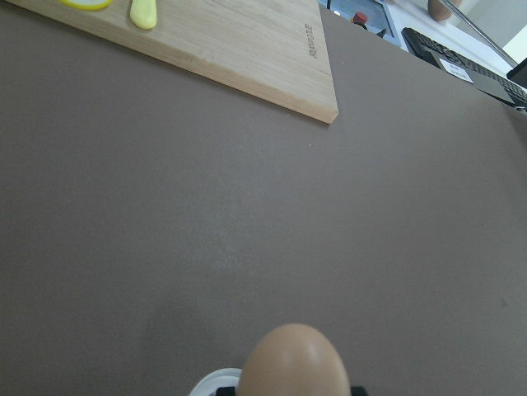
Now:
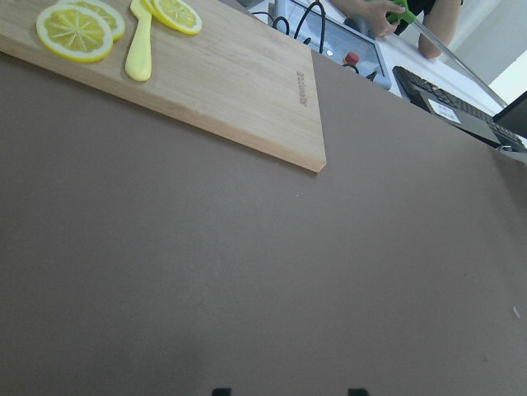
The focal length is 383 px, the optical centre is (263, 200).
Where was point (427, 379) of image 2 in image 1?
[502, 267]
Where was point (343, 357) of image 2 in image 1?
[413, 240]
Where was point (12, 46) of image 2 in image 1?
out of view
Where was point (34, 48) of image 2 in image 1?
out of view
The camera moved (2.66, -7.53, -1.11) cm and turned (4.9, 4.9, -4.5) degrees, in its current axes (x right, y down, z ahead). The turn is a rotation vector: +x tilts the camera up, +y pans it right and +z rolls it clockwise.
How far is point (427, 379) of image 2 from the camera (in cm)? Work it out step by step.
In image 1: (502, 267)
Lens distortion: small
Without the rotation = (502, 267) rotated by (-4.9, -4.9, 4.5) degrees = (456, 314)
Shift in y = 314 - 379 = -65 px
Pixels from centre = 314 - 200 = 114 px
Depth = (focal length · move down - pixels from centre · move ahead) / shift = (383 · (-7.53) - 114 · (-1.11)) / (-65) = (-2883.99 - (-126.54)) / (-65) = -2757.45 / (-65) = 42.4 cm
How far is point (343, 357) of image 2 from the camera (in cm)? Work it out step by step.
In image 1: (413, 240)
Lens distortion: small
Without the rotation = (413, 240) rotated by (-4.9, -4.9, 4.5) degrees = (373, 282)
Shift in y = 282 - 357 = -75 px
Pixels from centre = 282 - 200 = 82 px
Depth = (focal length · move down - pixels from centre · move ahead) / shift = (383 · (-7.53) - 82 · (-1.11)) / (-75) = (-2883.99 - (-91.02)) / (-75) = -2792.97 / (-75) = 37.2 cm
